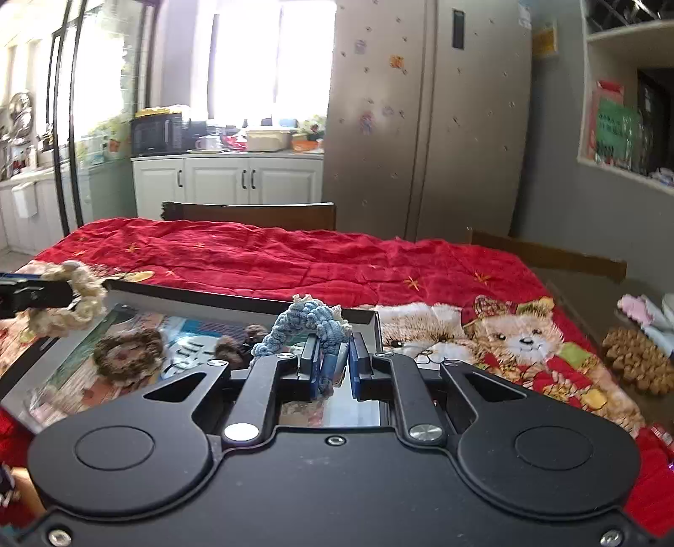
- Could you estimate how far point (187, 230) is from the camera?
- 0.556 m
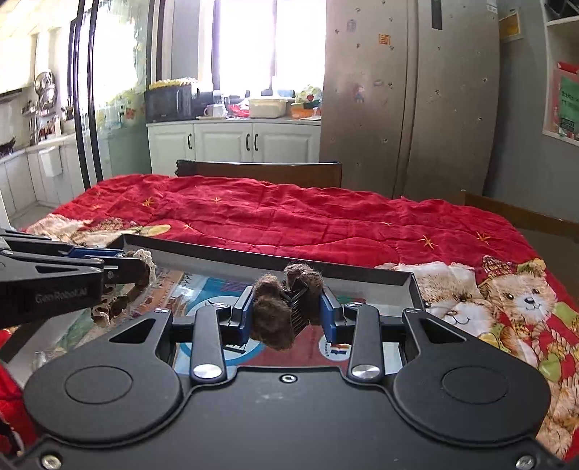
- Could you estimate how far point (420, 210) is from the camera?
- 0.443 m
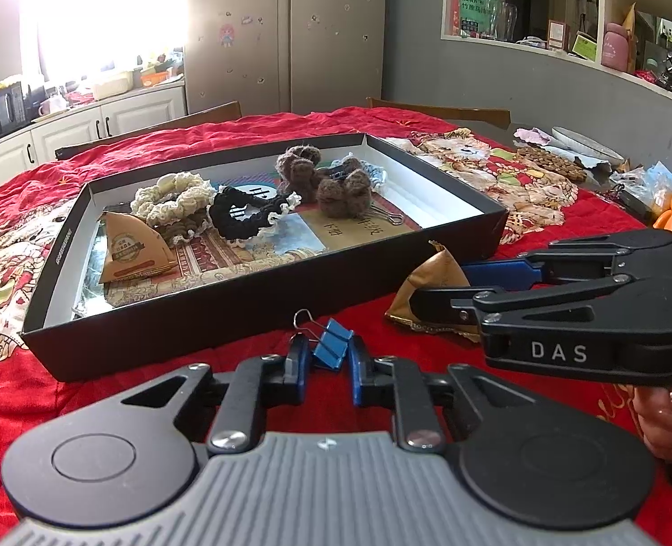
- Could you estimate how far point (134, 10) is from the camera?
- 1.253 m
